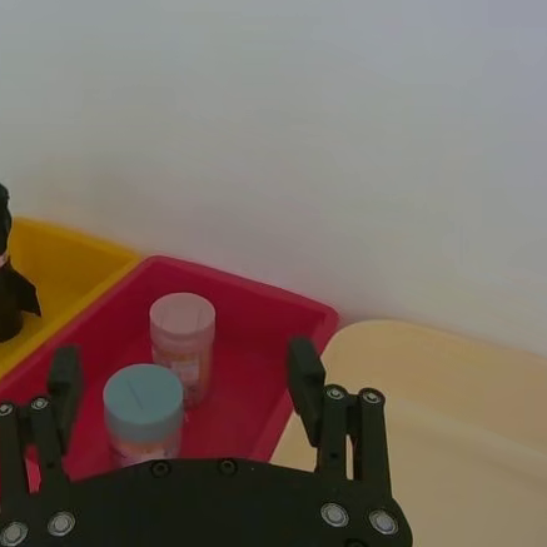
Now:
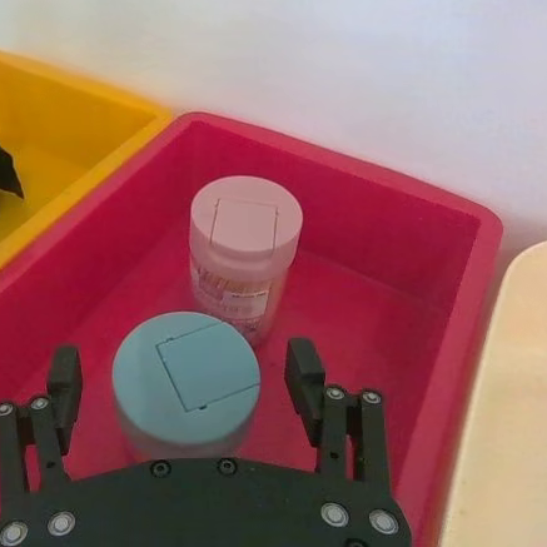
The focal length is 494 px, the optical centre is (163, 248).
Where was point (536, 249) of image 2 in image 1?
[350, 328]
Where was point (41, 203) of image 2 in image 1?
[53, 317]
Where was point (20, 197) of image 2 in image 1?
[38, 315]
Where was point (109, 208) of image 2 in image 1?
[101, 315]
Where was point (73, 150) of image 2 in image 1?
[74, 283]
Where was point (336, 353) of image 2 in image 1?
[251, 407]
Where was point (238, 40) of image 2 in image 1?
[179, 213]
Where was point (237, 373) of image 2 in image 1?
[171, 391]
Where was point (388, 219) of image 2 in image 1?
[277, 318]
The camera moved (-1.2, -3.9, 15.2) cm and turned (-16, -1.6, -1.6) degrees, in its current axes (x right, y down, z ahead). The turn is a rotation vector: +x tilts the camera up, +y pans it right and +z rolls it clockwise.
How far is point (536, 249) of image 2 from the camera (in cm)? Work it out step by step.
In image 1: (350, 328)
Lens distortion: small
Corrected for the turn = (350, 328) rotated by (16, 1.6, 1.6) degrees = (364, 195)
Shift in x = 364 - 536 = -172 px
Pixels from centre = 364 - 163 = 201 px
Depth = (focal length * move right - pixels from centre * move ahead) / shift = (494 * (-1.2) - 201 * 15.2) / (-172) = (-592.8 - 3055.2) / (-172) = -3648 / (-172) = 21.2 cm
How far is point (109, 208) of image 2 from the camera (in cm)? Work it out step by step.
In image 1: (101, 315)
Lens distortion: small
Corrected for the turn = (101, 315) rotated by (16, 1.6, 1.6) degrees = (115, 175)
Shift in y = 175 - 208 = -33 px
Pixels from centre = 175 - 248 = -73 px
Depth = (focal length * move down - pixels from centre * move ahead) / shift = (494 * (-3.9) - (-73) * 15.2) / (-33) = (-1926.6 - (-1109.6)) / (-33) = -817 / (-33) = 24.8 cm
